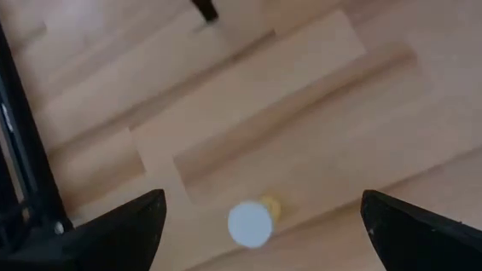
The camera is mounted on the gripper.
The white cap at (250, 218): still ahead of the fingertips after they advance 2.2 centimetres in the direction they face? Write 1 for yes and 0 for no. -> 1
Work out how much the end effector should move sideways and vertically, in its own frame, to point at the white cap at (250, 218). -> left by 0.5 centimetres; down by 3.4 centimetres
